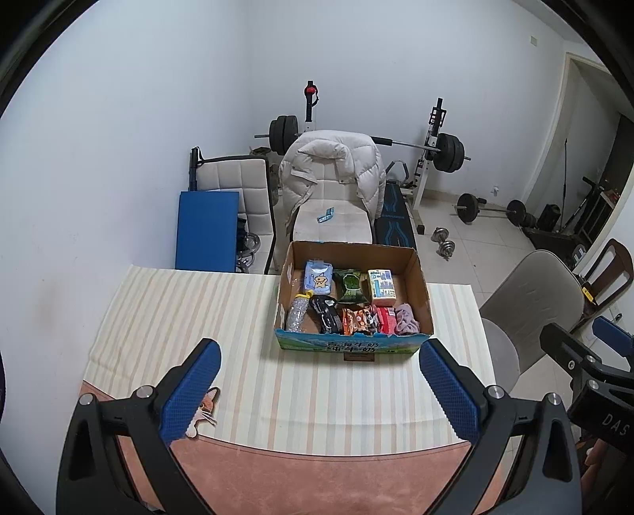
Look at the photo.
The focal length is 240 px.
Prompt: Need to know if the table located at (167,317) is further from the camera than the cardboard box located at (353,345). Answer yes or no.
Response: yes

Prompt: Check which of pixel (452,187) and the jacket-draped chair located at (333,174) is farther from the camera.
Response: pixel (452,187)

Prompt: Distance of pixel (186,126) from the lens in millimeters?
Response: ~864 millimetres

Prompt: How far off is pixel (366,245) from whoever took this picture in millimeters?
Response: ~620 millimetres

Prompt: How far off is pixel (424,439) from whoever took this picture in millimeters?
Response: ~404 millimetres

Prompt: Can you tell how far pixel (308,124) is from the camera in millimeters?
Response: ~1558 millimetres

Prompt: What distance separates pixel (365,460) from the camera in millimeters?
Response: ~382 millimetres

Prompt: distance from camera to pixel (344,138) in millimeters?
Response: ~1197 millimetres

